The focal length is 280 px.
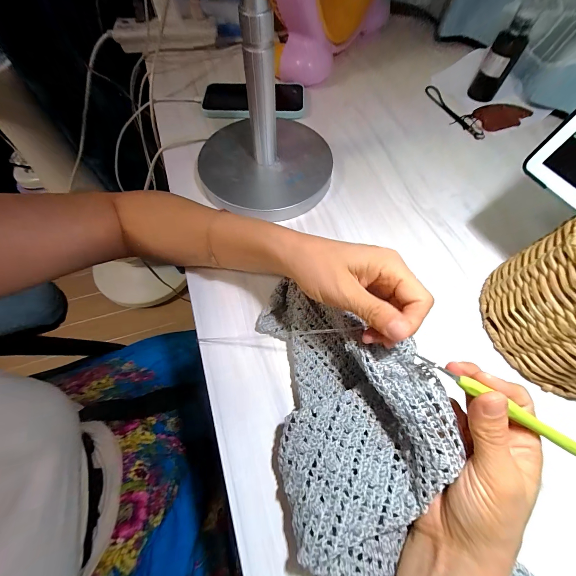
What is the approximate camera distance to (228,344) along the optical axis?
27.5 cm

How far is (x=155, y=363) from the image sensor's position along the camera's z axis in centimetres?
49.9

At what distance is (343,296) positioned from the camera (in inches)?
7.48

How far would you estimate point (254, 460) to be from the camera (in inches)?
9.20

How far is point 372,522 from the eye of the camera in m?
0.180

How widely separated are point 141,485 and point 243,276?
0.991ft

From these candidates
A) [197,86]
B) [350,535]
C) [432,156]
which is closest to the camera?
[350,535]

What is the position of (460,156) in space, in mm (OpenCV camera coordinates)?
(263, -200, 421)

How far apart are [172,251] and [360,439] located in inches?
9.21

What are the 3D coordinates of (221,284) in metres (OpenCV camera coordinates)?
(-0.074, -0.004, 0.307)

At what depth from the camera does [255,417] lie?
250 millimetres

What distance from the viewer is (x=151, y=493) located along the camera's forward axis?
14.19 inches

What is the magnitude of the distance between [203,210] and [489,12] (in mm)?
662

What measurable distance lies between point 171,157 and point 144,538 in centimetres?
50.8

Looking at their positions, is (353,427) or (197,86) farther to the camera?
(197,86)

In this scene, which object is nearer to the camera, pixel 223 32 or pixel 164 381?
pixel 164 381

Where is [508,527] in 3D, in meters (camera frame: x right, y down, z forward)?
(0.120, 0.130, 0.150)

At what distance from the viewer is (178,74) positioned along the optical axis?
50.9cm

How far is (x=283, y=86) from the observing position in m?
0.474

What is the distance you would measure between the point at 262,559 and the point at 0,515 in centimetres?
18.4

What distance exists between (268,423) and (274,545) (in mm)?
83

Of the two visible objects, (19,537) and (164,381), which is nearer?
(19,537)

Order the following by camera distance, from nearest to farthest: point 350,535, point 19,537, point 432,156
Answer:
1. point 350,535
2. point 19,537
3. point 432,156
